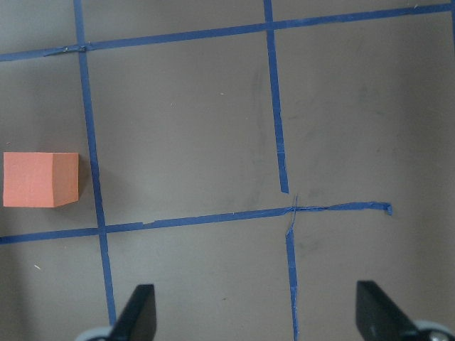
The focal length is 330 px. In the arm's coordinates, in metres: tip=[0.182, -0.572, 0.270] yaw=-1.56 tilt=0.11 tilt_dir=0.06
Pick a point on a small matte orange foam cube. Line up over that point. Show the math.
Small matte orange foam cube: at (38, 179)
Where the gripper would land: (241, 217)
Offset right in the picture ~ -0.228 m
Offset up in the picture ~ 0.057 m
Picture right, in the arm's axes = (cos(yaw), sin(yaw)) = (cos(-1.56), sin(-1.56)) = (0.011, -1.000)
Picture up, in the arm's axes = (-sin(yaw), cos(yaw)) = (1.000, 0.011)
Move = offset right * picture right + offset up * picture up = -0.228 * (0.011, -1.000) + 0.057 * (1.000, 0.011) = (0.054, 0.229) m
Target = tip + move = (0.182, -0.572) + (0.054, 0.229) = (0.236, -0.343) m
Distance to move = sqrt(0.054**2 + 0.229**2) = 0.235 m
Already lined up (within 0.02 m)? 0.235 >= 0.02, so no
